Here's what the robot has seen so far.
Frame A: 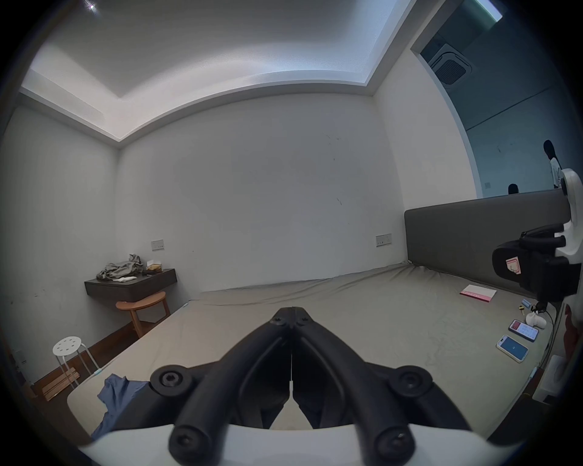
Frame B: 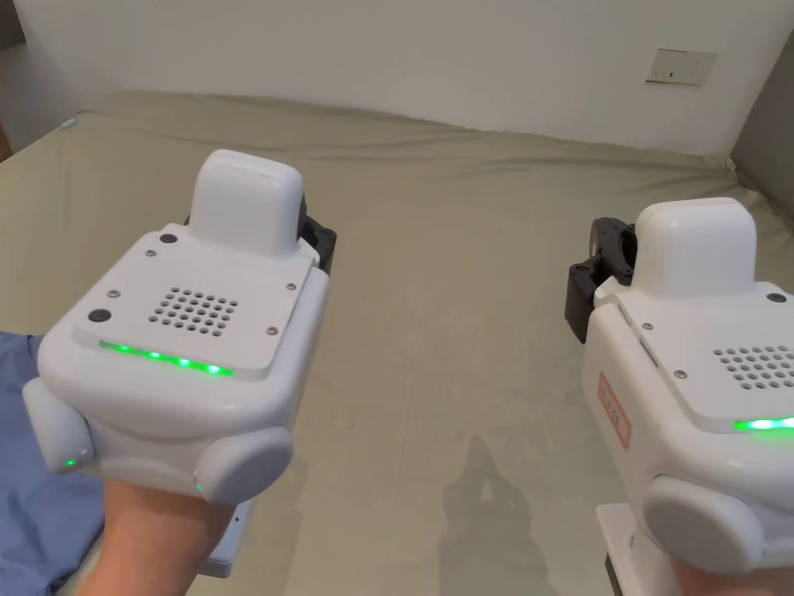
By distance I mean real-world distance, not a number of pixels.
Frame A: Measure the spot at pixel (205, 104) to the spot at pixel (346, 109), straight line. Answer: 4.8ft.
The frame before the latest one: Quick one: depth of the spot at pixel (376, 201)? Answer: 4.8ft.
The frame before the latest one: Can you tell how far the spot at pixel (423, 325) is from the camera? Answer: 1.7ft.
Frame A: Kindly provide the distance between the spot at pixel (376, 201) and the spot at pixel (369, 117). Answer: 3.1ft.
